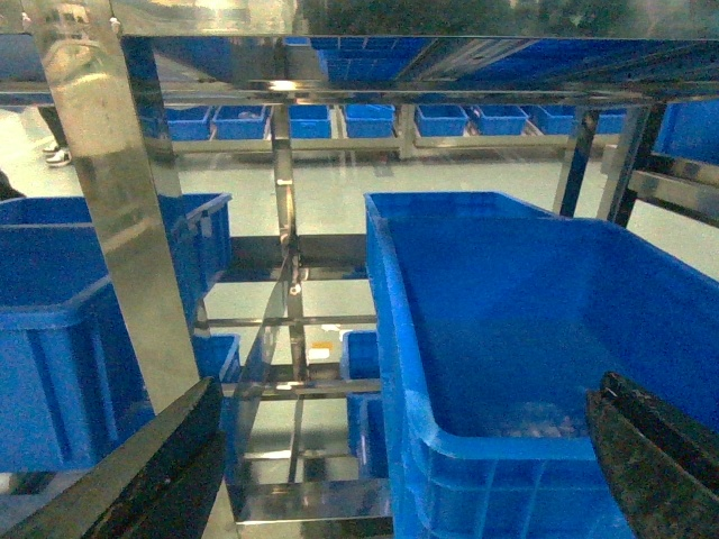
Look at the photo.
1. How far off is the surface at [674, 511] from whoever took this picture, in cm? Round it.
8cm.
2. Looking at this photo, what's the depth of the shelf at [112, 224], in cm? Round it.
24cm.
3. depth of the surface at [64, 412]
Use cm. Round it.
40cm.
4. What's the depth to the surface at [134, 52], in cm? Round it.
21cm.
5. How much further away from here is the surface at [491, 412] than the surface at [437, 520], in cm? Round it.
24cm.
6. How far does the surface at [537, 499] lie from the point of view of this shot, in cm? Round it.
25cm.
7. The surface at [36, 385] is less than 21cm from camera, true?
No.
